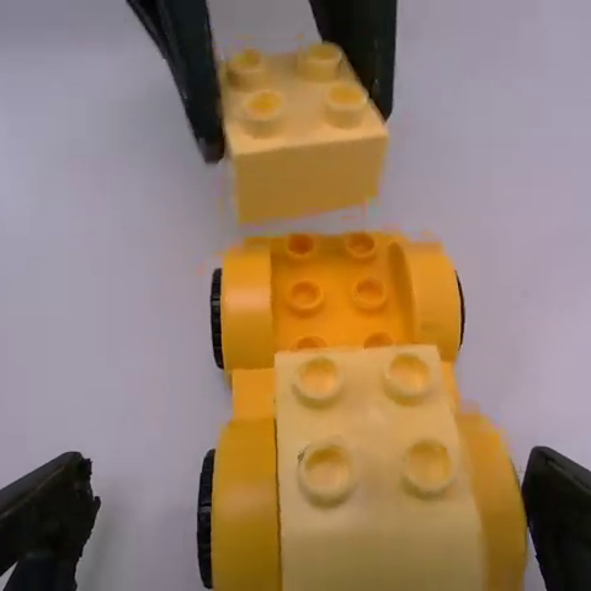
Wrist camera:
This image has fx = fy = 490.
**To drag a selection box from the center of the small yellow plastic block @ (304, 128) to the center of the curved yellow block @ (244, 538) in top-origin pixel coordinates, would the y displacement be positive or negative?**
Positive

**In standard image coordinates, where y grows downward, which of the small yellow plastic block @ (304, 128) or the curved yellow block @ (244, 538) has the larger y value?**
The curved yellow block

